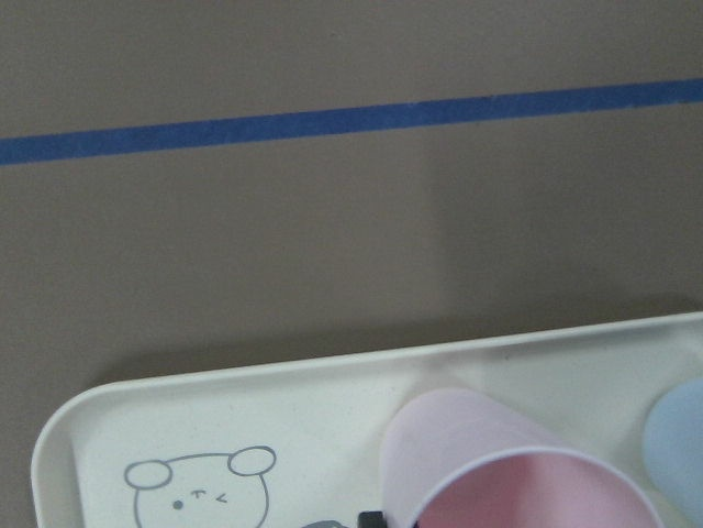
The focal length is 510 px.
How far back from the lens is the point at (163, 145)? Round it. -> 0.20 meters.
How much distance separates the camera from the point at (135, 264)? Round it. -> 0.20 meters.
If I drew a straight line from the point at (297, 502) to the point at (609, 45), how long would it be? Round it. -> 0.23 meters.
What distance is the point at (609, 45) from the camera at? Round it. -> 0.21 meters.
How much distance separates the camera from the point at (52, 381)? Round it. -> 0.20 meters.
If you stretched a string from the point at (52, 381) straight to the point at (185, 314), how long would it be? Round it. -> 0.06 meters.
